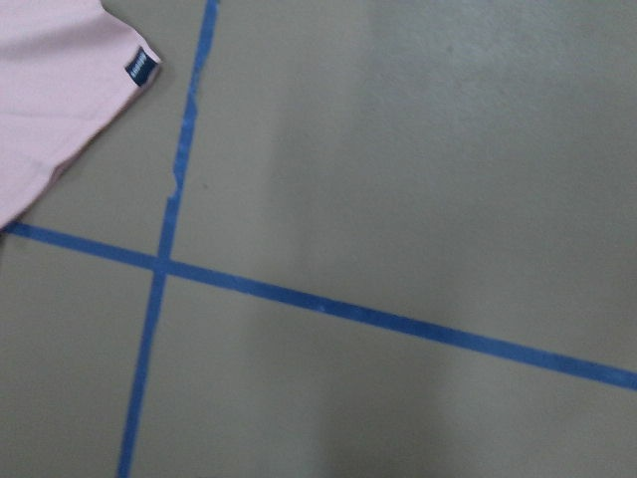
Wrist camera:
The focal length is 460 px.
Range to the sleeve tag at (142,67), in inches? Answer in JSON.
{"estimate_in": 12.3}
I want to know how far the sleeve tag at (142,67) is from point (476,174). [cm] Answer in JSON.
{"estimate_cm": 23.1}
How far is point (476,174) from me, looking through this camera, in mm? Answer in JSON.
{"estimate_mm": 274}
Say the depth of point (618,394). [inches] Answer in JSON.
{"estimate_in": 10.3}
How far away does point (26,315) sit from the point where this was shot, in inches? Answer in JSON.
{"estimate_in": 13.1}
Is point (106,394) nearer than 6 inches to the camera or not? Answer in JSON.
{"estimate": false}
